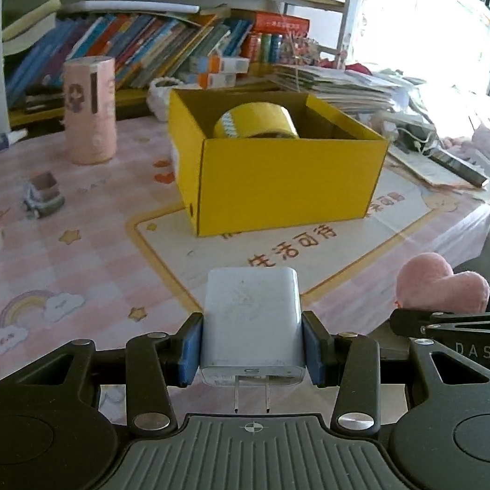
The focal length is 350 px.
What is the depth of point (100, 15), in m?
0.593
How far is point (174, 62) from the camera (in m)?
0.769
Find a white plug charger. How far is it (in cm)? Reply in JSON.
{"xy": [251, 320], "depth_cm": 13.0}
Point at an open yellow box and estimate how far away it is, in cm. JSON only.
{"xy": [282, 166], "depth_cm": 37.3}
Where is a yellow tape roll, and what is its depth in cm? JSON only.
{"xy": [256, 122], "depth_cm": 34.5}
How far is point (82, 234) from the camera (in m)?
0.367
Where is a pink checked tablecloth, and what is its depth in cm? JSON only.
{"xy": [21, 264], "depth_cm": 31.1}
